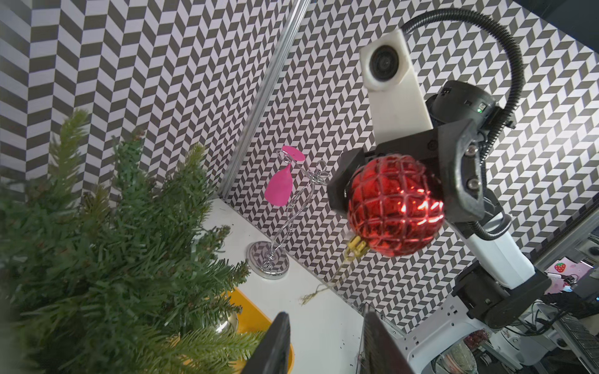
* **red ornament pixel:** 396,207
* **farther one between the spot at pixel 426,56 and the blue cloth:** Blue cloth not found
